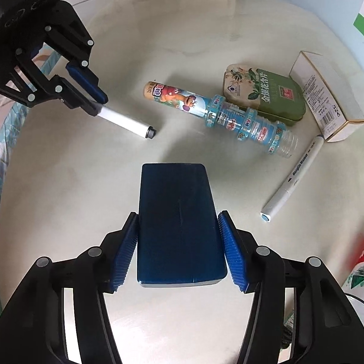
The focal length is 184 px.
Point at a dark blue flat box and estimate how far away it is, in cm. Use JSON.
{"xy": [177, 209], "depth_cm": 11.3}
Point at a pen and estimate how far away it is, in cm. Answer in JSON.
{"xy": [127, 122], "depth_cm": 16.6}
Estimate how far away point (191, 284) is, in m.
0.084
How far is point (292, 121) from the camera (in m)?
0.159
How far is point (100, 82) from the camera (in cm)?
20.8
